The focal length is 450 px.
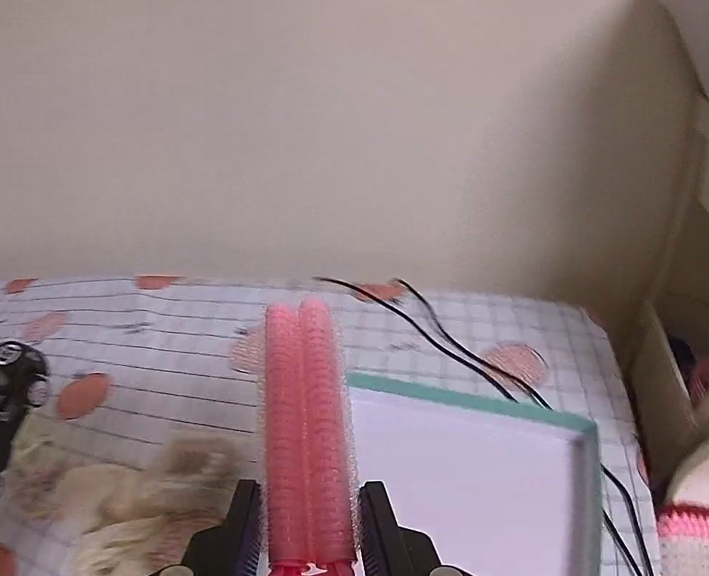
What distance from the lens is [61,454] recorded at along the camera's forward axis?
33.1 cm

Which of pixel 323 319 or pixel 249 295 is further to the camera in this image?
pixel 249 295

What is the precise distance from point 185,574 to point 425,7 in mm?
477

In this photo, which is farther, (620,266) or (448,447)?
(620,266)

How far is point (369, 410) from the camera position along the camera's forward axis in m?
0.369

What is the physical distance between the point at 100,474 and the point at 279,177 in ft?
1.218

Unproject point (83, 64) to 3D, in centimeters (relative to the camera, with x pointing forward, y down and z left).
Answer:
(44.1, -30.7, 32.4)

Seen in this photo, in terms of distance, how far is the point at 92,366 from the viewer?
1.407 ft

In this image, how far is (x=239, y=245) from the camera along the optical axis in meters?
0.563

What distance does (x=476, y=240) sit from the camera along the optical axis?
1.696 ft

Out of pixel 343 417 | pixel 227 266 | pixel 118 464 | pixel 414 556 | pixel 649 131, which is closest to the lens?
pixel 414 556

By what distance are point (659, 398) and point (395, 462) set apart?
0.345 metres

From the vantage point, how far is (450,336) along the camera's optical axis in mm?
449

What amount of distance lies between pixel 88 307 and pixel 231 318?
218mm

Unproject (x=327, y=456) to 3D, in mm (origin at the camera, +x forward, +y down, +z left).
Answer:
(109, 43, 7)

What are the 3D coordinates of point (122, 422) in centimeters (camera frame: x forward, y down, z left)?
(36.5, 12.1, 21.9)

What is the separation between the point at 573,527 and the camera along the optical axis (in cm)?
27.0

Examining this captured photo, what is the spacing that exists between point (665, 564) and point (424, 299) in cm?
36.9

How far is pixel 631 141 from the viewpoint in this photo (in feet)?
1.356

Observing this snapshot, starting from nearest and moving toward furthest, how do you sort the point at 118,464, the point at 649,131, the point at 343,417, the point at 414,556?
1. the point at 414,556
2. the point at 343,417
3. the point at 118,464
4. the point at 649,131

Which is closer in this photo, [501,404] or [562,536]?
[562,536]

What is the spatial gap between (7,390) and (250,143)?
1.378ft

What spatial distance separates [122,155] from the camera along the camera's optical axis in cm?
50.9
